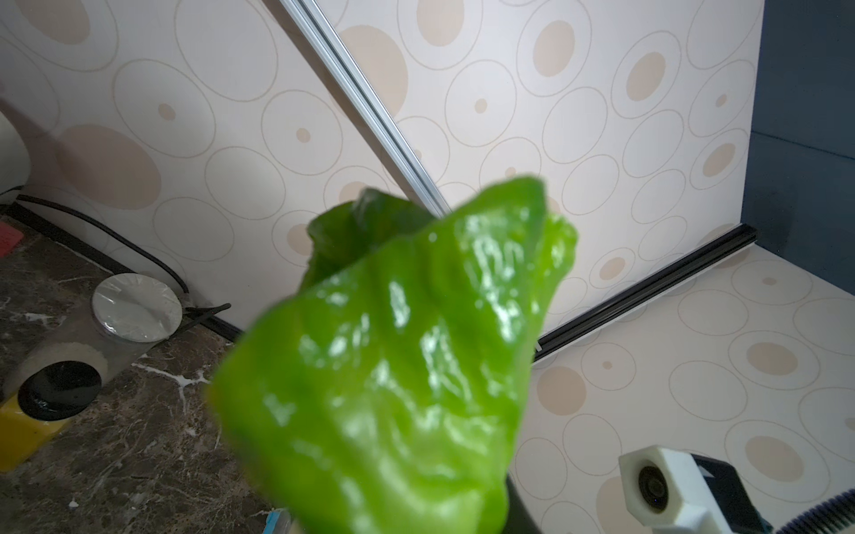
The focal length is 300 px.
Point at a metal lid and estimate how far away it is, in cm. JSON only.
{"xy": [135, 303], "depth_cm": 27.7}
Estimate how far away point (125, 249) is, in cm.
44.3
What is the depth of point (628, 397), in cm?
60.6
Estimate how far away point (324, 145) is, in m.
0.422
